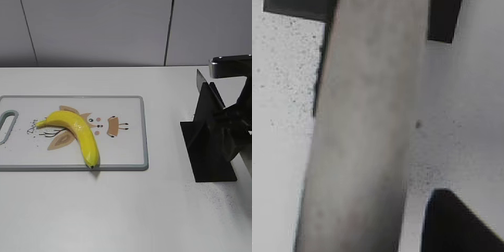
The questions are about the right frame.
Prompt: Tell me how far into the scene point (374,96) sits, measured from the camera. Reply in plain English.
Response: It's roughly 8.0 cm from the lens.

Prompt: Straight-line distance, point (252,0) to point (444,98)? Reply in plain English.
Response: The distance is about 9.0 cm.

Prompt: I'd like to know the distance between the knife handle at (362,157) and point (465,43). Reply in plain English.
Response: approx 15.0 cm

Prompt: Check whether the distance from the camera to the knife handle at (362,157) is below 5 cm. (yes/no)
Response: No

Prompt: What is the depth value of point (482,160)? Reply in plain English.
Response: Around 24.1 cm.

Prompt: how far apart point (482,160) and point (279,217)
Reply in plain English.
Response: Around 9.8 cm.

